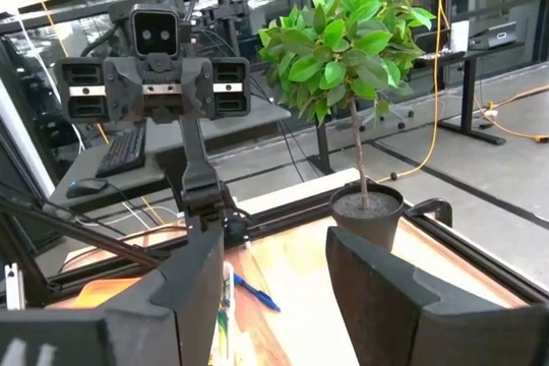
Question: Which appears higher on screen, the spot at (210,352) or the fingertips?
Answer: the fingertips

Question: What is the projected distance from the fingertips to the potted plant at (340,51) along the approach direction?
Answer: 12.4 in

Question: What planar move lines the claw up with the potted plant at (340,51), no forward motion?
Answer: right by 3.7 in, then up by 2.5 in

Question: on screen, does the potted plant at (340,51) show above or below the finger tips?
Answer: above

